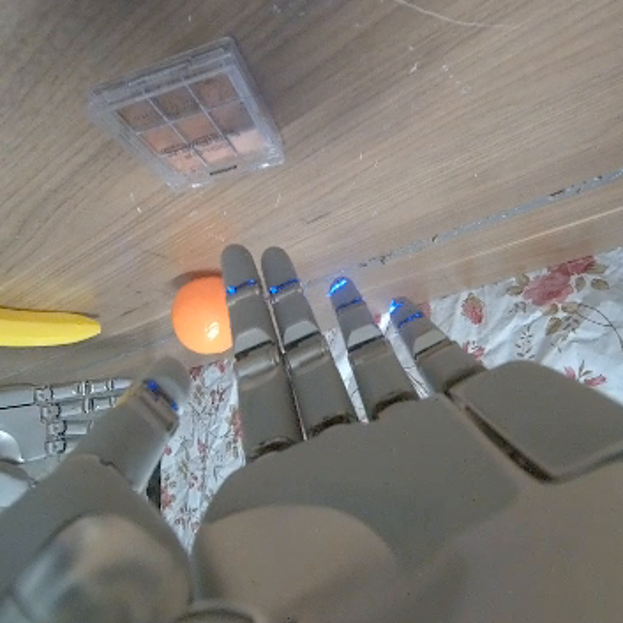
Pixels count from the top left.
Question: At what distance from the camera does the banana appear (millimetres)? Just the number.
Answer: 397

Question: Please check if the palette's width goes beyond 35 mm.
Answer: Yes

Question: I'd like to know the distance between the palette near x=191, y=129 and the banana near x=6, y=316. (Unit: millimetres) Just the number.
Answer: 332

